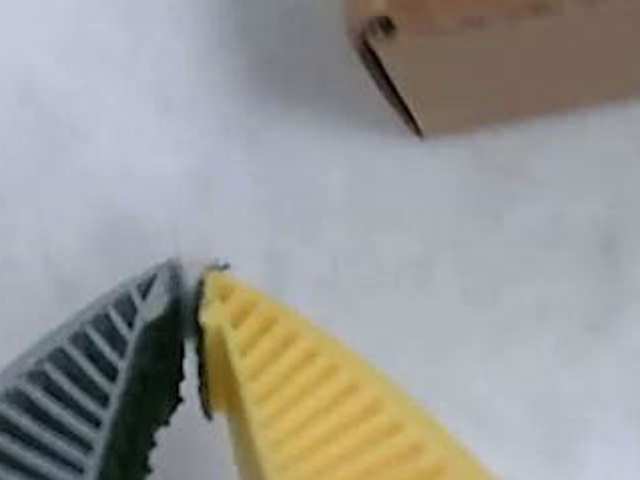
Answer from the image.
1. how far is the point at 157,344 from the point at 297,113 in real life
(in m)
roughly 0.065 m
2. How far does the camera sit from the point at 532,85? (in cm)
The camera is 14.0 cm from the point at 532,85.
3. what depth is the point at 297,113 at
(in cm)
Maybe 16.9 cm.
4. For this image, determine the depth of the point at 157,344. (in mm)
Maybe 118 mm.
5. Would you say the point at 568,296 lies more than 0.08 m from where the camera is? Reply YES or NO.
YES
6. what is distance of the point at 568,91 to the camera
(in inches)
Depth: 5.7 in.
